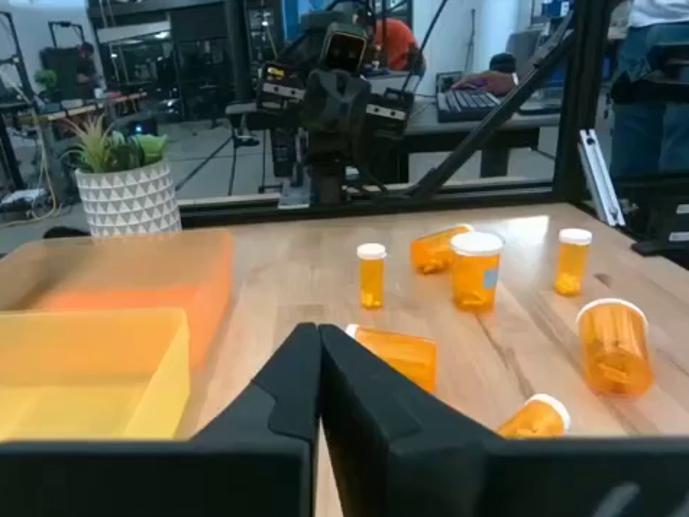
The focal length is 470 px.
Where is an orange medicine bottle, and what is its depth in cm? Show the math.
Position in the image: (573, 238)
Edge pixels: (569, 296), (576, 230)
Size in pixels = √((576 − 569)² + (296 − 230)²) = 66 px
True size ≈ 6.6 cm
Depth = focal length × true size ÷ size in pixels = 470 × 6.6 ÷ 66 = 47.0 cm
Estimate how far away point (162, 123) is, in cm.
538.5
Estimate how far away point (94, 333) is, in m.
0.376
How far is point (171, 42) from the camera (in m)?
5.107
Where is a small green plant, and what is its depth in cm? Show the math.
Position in the image: (107, 152)
Edge pixels: (77, 144), (165, 144)
Size in pixels = 165 − 77 = 88 px
True size ≈ 12.0 cm
Depth = focal length × true size ÷ size in pixels = 470 × 12.0 ÷ 88 = 64.1 cm
